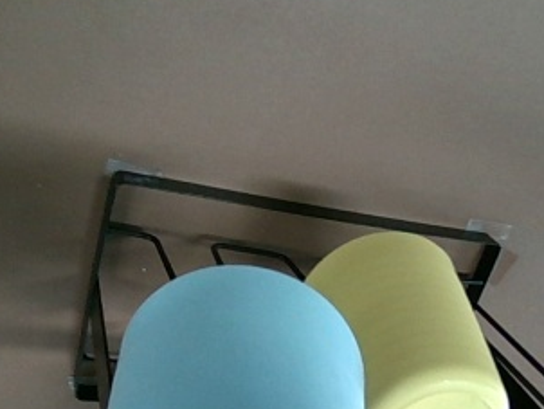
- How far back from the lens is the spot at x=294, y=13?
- around 13.3 inches
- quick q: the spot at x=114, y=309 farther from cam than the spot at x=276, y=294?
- yes
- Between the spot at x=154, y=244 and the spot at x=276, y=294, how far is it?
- around 8.3 inches
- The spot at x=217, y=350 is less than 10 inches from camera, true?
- yes
